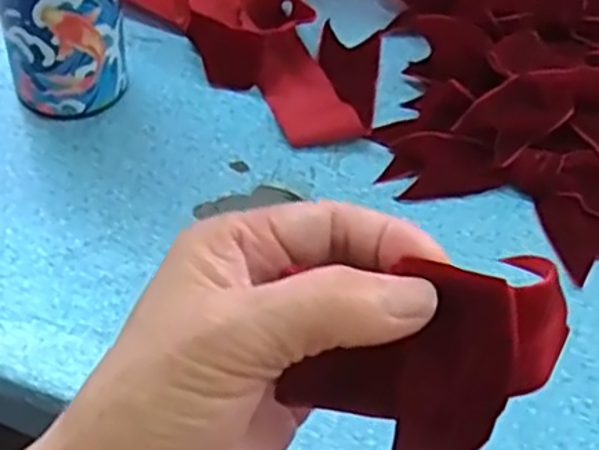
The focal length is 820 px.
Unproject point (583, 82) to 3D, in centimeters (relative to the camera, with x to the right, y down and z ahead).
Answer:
(15.3, -7.7, 44.8)

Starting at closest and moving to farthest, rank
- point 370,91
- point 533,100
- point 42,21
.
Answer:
point 42,21
point 533,100
point 370,91

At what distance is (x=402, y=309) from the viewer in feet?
0.674

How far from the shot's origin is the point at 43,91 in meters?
0.441

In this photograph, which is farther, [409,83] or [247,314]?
[409,83]

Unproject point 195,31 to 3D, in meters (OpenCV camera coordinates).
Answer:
(-0.062, -0.116, 0.488)

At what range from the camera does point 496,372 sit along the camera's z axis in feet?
0.706

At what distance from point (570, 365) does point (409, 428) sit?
194 mm

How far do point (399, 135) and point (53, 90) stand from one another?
0.193 m

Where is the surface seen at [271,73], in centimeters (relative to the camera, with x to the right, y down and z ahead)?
(-1.7, -9.1, 49.1)

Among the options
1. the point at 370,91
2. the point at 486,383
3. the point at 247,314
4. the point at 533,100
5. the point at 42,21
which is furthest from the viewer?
the point at 370,91

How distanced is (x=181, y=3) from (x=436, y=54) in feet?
0.511

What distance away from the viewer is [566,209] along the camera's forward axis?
1.433ft

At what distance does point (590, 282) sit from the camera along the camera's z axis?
416 millimetres

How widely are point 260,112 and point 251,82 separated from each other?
2.6 centimetres

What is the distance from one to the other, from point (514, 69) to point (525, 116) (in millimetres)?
31

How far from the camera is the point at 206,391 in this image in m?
0.190

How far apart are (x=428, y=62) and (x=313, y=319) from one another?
1.070 feet

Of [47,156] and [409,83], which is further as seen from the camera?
[409,83]

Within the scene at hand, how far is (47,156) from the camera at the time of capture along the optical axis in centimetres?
43.7

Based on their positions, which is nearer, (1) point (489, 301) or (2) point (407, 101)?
(1) point (489, 301)

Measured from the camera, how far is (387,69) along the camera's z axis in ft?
1.663

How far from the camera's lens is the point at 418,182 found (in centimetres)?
44.2
